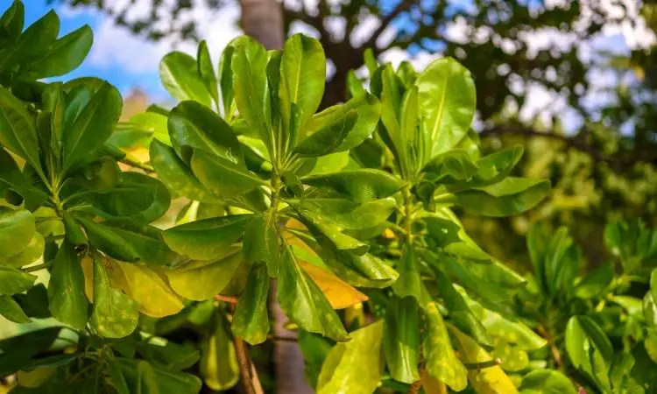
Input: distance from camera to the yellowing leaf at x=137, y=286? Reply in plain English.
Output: The z-distance from the camera to the yellowing leaf at x=137, y=286 is 1101 mm.
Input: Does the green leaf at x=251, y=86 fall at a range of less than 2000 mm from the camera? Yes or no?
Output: Yes
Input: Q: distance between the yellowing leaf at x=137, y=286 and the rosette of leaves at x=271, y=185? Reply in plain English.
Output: The distance separating the yellowing leaf at x=137, y=286 and the rosette of leaves at x=271, y=185 is roughly 177 mm.
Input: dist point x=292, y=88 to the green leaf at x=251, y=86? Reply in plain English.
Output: The 3D distance between point x=292, y=88 and the green leaf at x=251, y=86 comes to 45 mm.
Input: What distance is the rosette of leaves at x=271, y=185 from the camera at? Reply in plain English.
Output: Measured from the camera, the rosette of leaves at x=271, y=185 is 1071 mm away.
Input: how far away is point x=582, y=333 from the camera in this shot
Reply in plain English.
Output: The distance from the camera to point x=582, y=333 is 1389 mm.
